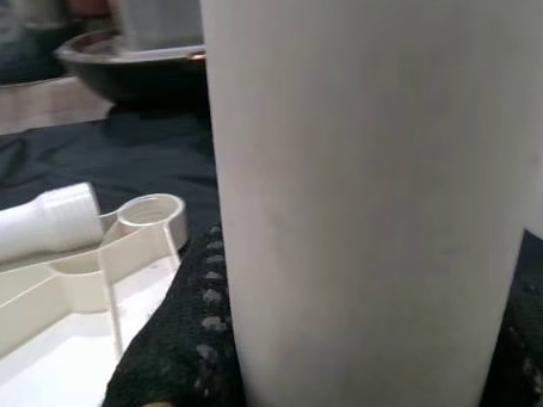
I'm trying to tell which is farther from the camera, the spot at (152,190) or the spot at (121,238).
the spot at (152,190)
What's the camera depth reading for the spot at (526,303)?
about 7 centimeters
Looking at this photo, what's the depth of the spot at (44,159)?
about 43 centimeters
Looking at this photo, what's the depth of the spot at (476,405)?
about 6 centimeters
Find the distance between the spot at (63,308) and the camera.
about 26 centimeters
Checking: how far is the spot at (449,112) from my camera right now?
about 5 centimeters
Calculate the distance from the spot at (121,238) to the spot at (63,308).
about 5 centimeters
